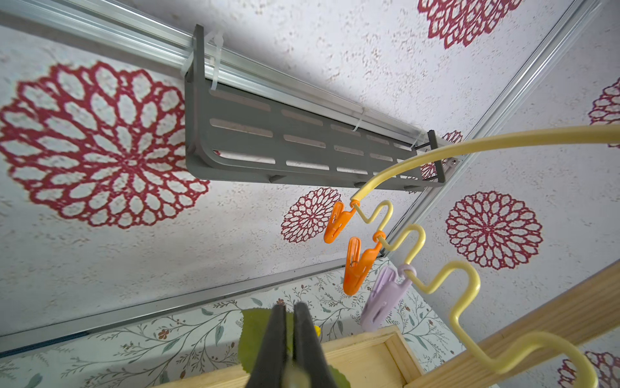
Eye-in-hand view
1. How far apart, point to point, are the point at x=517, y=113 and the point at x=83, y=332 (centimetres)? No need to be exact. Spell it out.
One hundred six centimetres
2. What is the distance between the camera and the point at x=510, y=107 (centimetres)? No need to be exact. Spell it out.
Fifty-nine centimetres
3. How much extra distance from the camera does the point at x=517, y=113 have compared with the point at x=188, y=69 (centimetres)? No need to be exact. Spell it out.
Thirty-eight centimetres
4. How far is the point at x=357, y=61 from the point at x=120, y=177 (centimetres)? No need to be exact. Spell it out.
Thirty-six centimetres
